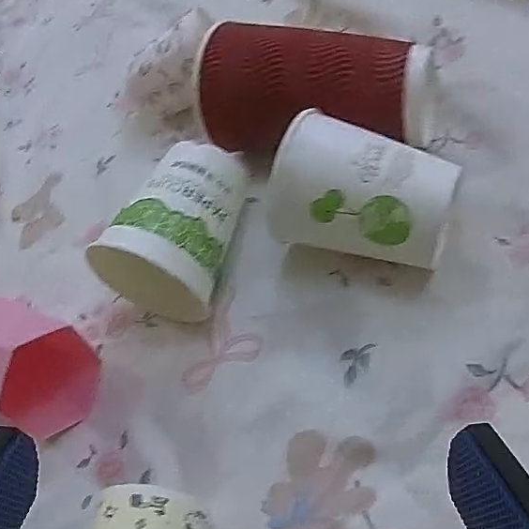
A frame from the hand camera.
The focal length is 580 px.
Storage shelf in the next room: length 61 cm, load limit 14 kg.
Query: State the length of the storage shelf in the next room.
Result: The storage shelf is 61 cm long.
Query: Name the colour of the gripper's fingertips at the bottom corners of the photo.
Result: Dark blue and black
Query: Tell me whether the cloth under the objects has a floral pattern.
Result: Yes, the cloth has flowers printed on it.
Query: Is the thing @ (171,234)'s width bigger than 0.035 m?
Result: yes
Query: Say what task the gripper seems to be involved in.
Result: Picking up or sorting paper cups
Query: what is distance between the red ribbed cup @ (309,84) and the thing @ (171,234)
Result: 0.111 m
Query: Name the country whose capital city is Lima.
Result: Peru
Query: Depth of the thing @ (171,234) from the viewer?
Result: 0.283 m
Query: Need depth of the red ribbed cup @ (309,84) from the camera.
Result: 0.302 m
